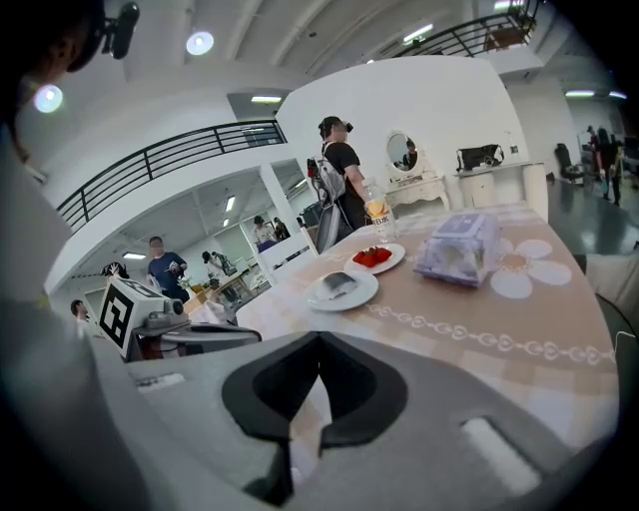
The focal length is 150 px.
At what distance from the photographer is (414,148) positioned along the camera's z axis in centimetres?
170.4

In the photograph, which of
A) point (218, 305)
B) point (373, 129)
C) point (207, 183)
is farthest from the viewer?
point (207, 183)

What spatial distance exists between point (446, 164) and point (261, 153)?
3308 mm

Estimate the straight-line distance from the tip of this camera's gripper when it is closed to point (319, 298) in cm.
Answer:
19.5

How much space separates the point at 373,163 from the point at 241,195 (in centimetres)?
334.9

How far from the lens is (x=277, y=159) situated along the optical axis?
113.73 inches

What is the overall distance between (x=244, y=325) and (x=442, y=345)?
15.58 inches

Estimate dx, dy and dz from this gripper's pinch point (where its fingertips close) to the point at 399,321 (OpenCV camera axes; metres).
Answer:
(0.110, 0.035, 0.068)

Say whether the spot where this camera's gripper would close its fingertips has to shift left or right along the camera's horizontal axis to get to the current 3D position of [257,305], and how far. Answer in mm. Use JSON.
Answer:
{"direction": "left", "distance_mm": 184}

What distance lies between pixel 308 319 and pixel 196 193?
357.9 cm

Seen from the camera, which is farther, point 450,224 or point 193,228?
point 193,228

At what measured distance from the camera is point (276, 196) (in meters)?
2.888

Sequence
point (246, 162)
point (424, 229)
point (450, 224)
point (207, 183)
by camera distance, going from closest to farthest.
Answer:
point (450, 224)
point (424, 229)
point (207, 183)
point (246, 162)

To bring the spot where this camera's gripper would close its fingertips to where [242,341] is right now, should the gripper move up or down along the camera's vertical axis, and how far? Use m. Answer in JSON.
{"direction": "down", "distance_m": 0.035}

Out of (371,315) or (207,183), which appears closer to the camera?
(371,315)

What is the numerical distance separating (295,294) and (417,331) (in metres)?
0.296

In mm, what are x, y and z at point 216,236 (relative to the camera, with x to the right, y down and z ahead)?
(-3323, -604, 4207)

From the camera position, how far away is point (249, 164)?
255.9cm

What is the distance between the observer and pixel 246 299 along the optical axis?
3300mm

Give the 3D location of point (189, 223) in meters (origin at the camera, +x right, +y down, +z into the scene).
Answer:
(-3.452, -0.840, 3.170)

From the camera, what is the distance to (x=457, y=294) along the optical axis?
0.522ft

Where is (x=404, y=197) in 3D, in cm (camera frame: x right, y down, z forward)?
(123.9, -85.7, 197.8)

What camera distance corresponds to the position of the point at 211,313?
1.146 meters

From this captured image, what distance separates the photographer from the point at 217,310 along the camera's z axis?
120.8 centimetres

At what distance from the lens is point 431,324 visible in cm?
14.6

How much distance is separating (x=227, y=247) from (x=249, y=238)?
2.521ft

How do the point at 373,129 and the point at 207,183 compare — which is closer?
the point at 373,129
